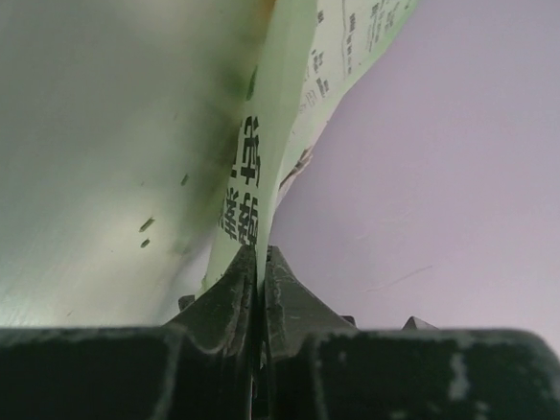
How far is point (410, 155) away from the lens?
2.541 ft

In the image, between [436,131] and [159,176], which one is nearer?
[159,176]

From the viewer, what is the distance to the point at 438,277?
0.78 meters

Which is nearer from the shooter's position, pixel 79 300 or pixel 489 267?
pixel 79 300

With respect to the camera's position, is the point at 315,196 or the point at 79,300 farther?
the point at 315,196

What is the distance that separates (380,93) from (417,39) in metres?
0.12

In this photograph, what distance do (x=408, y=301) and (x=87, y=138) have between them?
773 millimetres

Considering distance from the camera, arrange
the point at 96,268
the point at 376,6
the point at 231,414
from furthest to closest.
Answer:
the point at 376,6
the point at 96,268
the point at 231,414

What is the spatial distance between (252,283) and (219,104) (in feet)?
0.29

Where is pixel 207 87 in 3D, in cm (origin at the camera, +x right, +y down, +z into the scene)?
(-2.6, -4.4, 14.6)

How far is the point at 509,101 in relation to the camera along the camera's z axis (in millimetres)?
751

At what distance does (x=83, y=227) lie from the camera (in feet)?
0.38

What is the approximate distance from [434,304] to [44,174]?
31.30 inches

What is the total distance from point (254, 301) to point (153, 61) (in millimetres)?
65

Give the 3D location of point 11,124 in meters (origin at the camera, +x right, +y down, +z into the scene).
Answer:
(-0.048, -0.015, 0.071)

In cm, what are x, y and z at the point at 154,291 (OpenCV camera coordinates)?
(-7.4, 4.8, 24.0)

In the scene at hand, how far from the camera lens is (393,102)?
30.46 inches

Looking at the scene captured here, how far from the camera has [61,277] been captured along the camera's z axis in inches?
4.74

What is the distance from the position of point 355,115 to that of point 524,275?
423 millimetres

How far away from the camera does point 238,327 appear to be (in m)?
0.08

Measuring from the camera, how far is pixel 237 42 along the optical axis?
149 mm

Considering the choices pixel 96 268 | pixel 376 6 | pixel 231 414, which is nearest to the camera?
pixel 231 414

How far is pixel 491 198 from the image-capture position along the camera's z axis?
76.2 centimetres
